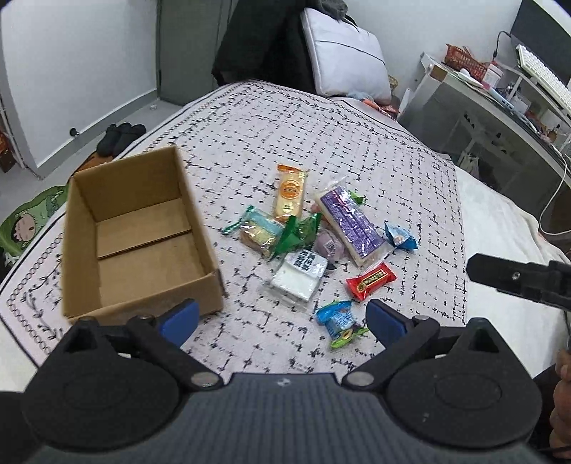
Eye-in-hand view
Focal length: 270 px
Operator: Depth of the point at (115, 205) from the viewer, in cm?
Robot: 32.6 cm
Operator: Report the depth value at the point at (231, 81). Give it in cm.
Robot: 67.3 cm
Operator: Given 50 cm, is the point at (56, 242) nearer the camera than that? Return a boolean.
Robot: True
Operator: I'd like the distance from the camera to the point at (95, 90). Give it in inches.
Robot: 37.5 in
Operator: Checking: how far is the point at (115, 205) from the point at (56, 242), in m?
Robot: 0.118 m
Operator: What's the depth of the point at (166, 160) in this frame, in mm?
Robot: 318 mm
